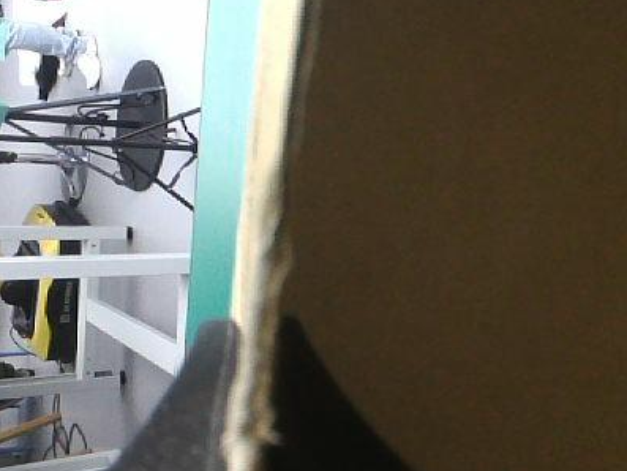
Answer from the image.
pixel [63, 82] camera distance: 337cm
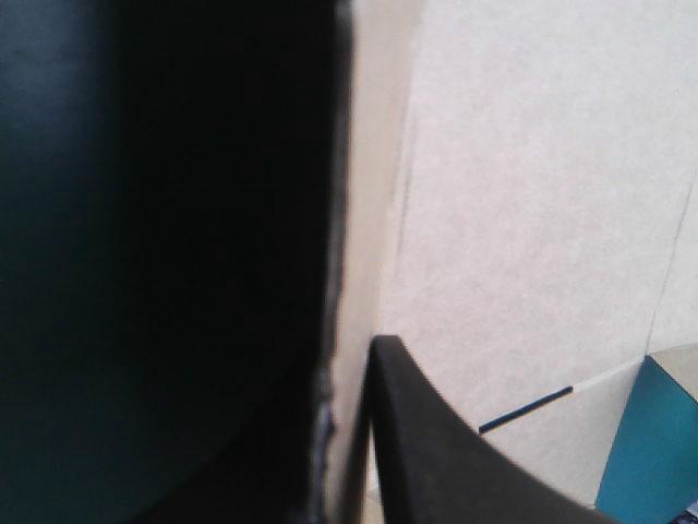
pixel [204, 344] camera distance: 13cm
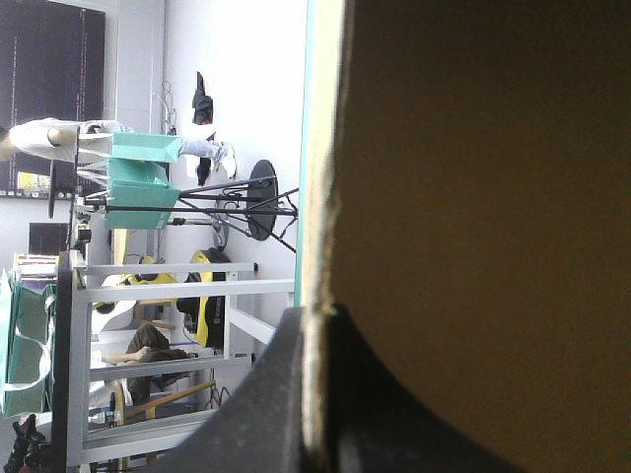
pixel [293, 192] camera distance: 247cm
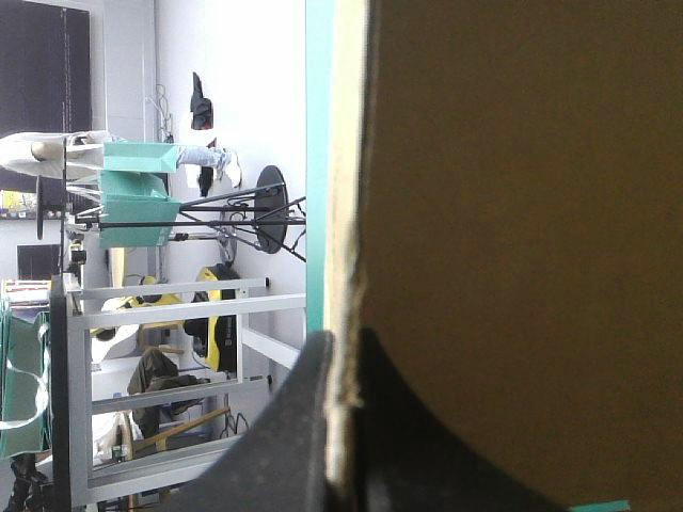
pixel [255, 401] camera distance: 310cm
